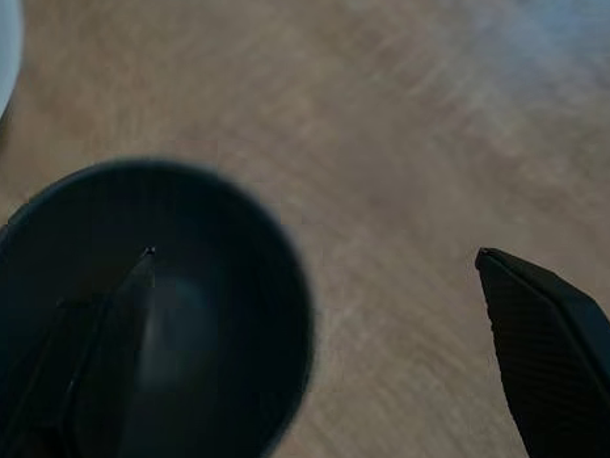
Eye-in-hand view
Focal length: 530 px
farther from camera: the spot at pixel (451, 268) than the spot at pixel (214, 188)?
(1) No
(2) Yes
2
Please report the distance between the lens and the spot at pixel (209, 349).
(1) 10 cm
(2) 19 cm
2
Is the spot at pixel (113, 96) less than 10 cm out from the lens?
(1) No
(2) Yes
1
